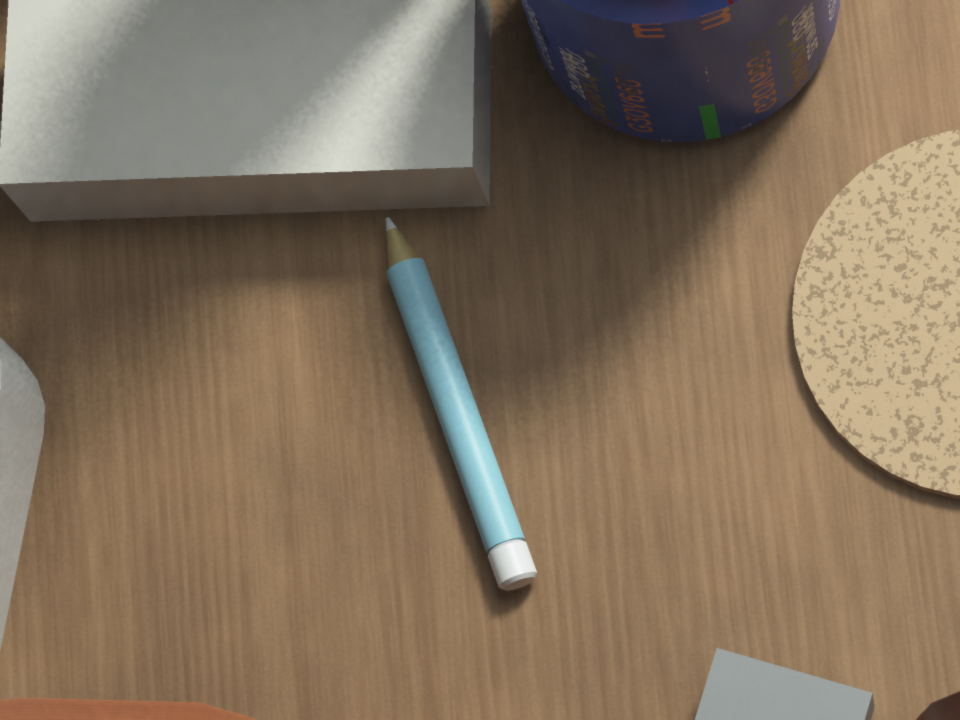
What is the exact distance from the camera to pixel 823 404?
79.2cm

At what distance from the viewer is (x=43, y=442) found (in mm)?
822

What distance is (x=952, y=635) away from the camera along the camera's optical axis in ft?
2.54

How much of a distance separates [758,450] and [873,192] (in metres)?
0.07

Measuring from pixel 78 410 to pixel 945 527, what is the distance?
0.22 meters

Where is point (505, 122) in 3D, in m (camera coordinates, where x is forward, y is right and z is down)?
(0.828, 0.007, -0.061)

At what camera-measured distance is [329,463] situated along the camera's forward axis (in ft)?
2.66

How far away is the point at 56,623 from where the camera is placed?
0.81m

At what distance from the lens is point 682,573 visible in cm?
78.9

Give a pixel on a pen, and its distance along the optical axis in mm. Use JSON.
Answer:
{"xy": [458, 415], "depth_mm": 798}

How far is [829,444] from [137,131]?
18.8 centimetres

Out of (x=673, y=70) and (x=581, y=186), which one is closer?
(x=673, y=70)

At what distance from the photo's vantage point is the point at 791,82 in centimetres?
80.3

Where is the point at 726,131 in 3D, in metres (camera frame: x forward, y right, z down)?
(0.810, 0.062, -0.057)

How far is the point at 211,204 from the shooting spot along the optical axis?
0.82 meters

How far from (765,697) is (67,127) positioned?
0.739 feet

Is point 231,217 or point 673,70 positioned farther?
point 231,217
